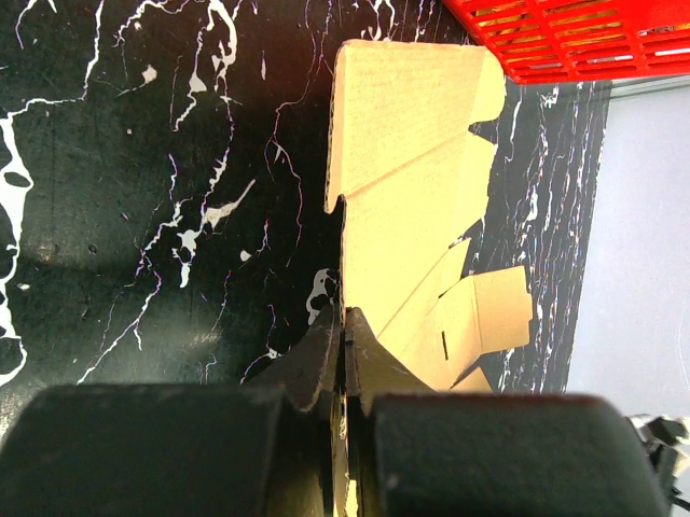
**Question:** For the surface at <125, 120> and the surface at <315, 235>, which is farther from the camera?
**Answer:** the surface at <315, 235>

